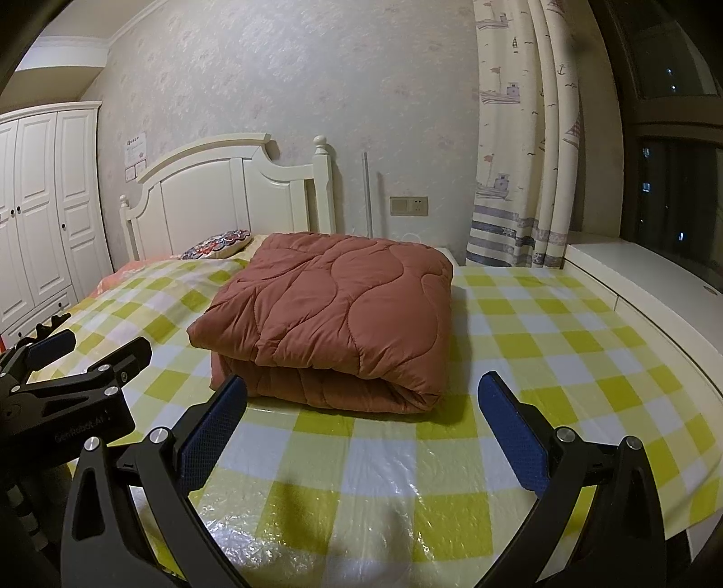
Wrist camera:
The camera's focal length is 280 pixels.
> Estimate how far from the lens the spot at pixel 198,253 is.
approx. 101.2 centimetres
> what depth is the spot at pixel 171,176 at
approx. 122.9 centimetres
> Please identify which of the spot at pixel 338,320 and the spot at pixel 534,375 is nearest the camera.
the spot at pixel 338,320
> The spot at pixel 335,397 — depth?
approx. 24.7 centimetres
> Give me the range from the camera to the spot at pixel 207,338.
approx. 22.6 centimetres
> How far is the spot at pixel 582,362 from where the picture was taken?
approx. 27.4 centimetres
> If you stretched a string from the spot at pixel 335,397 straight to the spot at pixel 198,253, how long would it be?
approx. 105.5 centimetres
